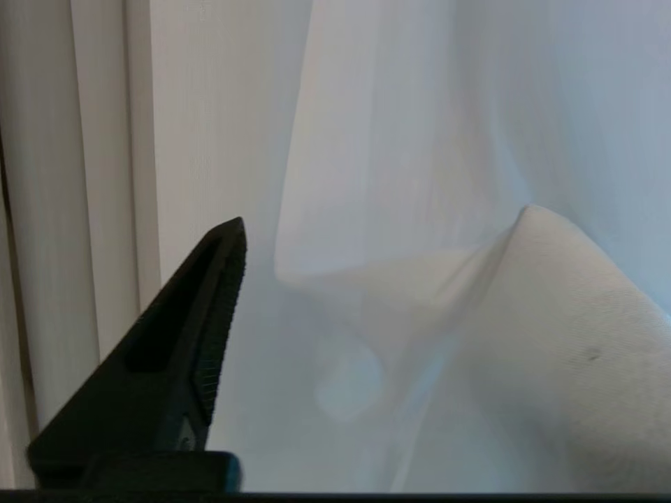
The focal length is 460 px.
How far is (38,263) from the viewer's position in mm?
240

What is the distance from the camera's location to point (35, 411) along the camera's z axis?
0.859 feet

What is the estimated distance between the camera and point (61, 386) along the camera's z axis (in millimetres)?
263

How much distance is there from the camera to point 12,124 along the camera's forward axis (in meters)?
0.213
